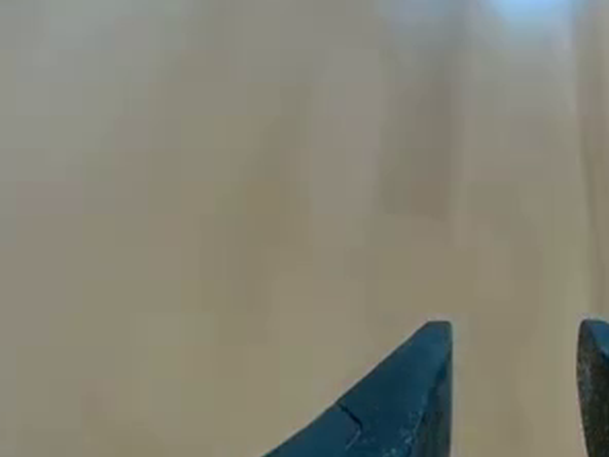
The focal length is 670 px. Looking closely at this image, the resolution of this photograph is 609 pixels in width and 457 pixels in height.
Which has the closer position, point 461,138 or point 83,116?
point 83,116

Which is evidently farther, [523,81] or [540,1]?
[540,1]

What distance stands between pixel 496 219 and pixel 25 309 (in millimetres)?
246

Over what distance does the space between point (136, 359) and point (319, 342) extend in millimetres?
81

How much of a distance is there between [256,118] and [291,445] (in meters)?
0.329

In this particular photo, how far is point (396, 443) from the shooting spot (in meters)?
0.065

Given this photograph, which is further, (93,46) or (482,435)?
(93,46)

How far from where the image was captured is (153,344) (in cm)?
31.2

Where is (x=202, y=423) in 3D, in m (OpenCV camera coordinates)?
(-0.042, 0.083, 0.300)

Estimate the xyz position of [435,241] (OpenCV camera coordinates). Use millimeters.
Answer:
(74, 8, 371)

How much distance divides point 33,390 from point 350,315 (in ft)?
0.454

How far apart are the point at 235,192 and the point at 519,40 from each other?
25.6 cm

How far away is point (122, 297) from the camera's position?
1.050 feet

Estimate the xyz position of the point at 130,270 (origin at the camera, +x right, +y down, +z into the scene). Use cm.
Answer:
(-7.6, 1.9, 32.6)

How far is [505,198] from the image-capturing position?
0.399m

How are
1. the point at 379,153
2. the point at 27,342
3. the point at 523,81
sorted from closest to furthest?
the point at 27,342 → the point at 379,153 → the point at 523,81

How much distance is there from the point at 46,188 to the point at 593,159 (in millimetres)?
331

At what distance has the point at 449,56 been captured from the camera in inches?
17.62

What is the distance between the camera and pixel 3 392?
29.1 cm

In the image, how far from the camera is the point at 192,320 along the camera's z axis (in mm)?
321

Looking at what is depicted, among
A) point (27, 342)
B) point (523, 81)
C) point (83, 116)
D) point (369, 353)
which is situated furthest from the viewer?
point (523, 81)

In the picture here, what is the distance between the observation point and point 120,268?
32.6cm

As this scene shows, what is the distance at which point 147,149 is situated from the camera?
35.9cm
